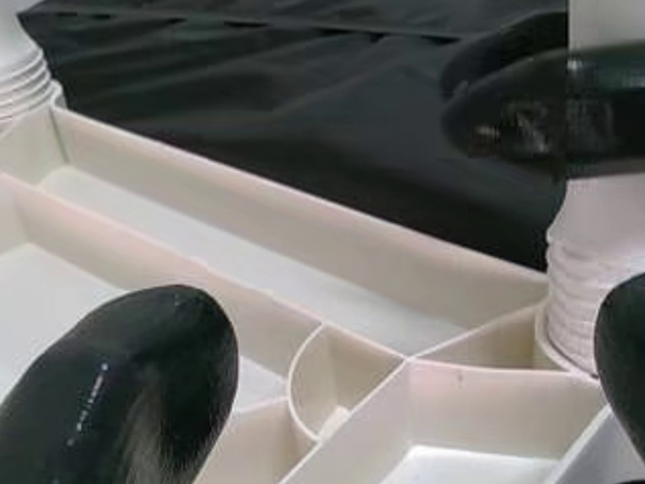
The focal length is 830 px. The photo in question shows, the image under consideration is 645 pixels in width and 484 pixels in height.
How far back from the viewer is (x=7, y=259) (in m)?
0.348

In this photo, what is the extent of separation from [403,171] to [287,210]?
0.224 feet

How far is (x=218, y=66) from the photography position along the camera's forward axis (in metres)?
0.511

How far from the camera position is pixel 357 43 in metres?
0.512

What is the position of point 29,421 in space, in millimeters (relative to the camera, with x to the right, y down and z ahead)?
(-24, 14, 68)

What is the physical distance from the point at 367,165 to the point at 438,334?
124 mm

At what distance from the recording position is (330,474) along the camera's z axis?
210 millimetres

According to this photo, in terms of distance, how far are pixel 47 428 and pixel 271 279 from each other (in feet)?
0.800

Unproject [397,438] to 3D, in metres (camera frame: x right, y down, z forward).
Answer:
(0.021, 0.053, 0.225)

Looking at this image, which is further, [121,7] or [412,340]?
[121,7]

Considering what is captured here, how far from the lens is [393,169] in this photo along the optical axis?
368mm

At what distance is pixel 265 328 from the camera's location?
0.270m

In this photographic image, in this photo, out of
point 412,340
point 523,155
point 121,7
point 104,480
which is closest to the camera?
point 104,480

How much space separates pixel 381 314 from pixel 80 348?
210 mm

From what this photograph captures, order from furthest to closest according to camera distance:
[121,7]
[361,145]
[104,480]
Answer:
[121,7]
[361,145]
[104,480]

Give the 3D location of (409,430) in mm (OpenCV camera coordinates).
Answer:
(24, 51, 228)

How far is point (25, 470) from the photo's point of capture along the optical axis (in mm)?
63

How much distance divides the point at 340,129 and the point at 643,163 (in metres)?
0.233

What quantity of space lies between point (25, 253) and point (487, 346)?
20.3cm

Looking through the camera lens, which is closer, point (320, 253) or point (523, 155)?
point (523, 155)

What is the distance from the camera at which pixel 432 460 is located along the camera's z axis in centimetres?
22.4

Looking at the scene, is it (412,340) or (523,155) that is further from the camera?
(412,340)

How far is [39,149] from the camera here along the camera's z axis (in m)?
0.409
